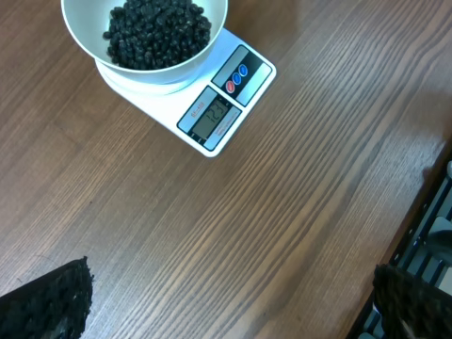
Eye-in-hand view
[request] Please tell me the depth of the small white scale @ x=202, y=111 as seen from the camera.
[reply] 38.0 cm
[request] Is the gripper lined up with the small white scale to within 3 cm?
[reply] no
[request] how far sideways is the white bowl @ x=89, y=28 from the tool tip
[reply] left: 16.6 cm
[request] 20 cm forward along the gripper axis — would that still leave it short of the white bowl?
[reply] yes
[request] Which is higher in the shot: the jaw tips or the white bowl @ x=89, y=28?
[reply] the white bowl @ x=89, y=28
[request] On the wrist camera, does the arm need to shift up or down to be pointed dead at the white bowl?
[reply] up
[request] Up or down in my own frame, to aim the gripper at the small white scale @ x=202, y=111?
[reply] down
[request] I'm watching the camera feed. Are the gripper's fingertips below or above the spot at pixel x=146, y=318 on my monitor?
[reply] above
